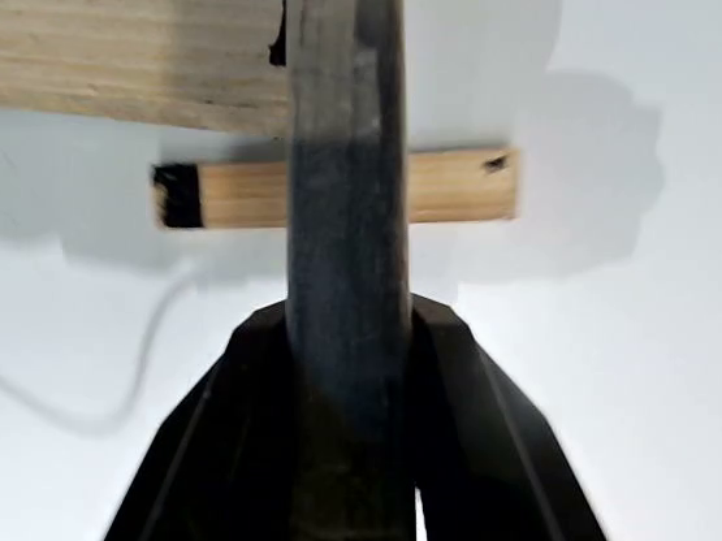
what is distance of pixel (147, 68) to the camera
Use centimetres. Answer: Approx. 11.6 cm
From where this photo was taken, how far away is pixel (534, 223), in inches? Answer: Approx. 5.6 in
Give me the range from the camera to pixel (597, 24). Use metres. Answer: Approx. 0.131 m
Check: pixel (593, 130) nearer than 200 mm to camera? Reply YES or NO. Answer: YES
